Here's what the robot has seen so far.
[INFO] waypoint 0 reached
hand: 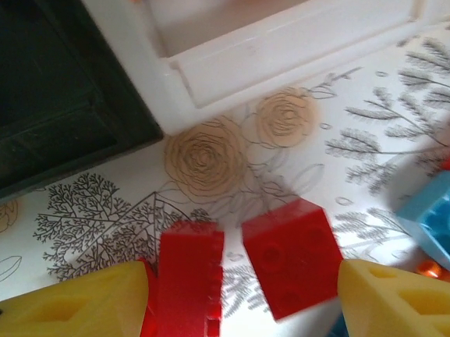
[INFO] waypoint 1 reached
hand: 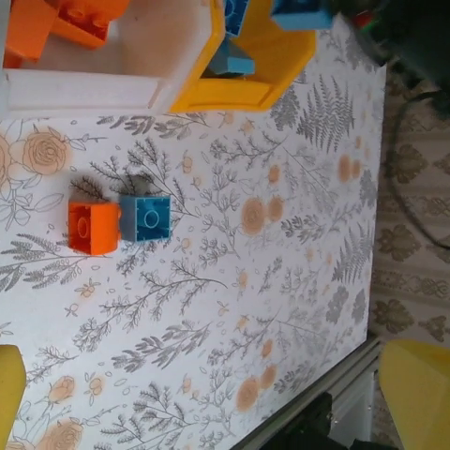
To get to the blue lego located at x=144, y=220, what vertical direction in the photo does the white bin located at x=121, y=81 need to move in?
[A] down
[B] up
[A]
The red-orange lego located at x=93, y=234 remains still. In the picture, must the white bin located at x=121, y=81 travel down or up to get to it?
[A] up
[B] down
[B]
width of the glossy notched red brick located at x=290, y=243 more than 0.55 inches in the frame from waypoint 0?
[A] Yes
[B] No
[A]
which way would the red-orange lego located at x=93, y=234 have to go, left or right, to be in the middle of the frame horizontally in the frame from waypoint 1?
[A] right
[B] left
[A]
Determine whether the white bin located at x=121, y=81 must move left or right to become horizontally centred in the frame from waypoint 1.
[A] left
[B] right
[B]
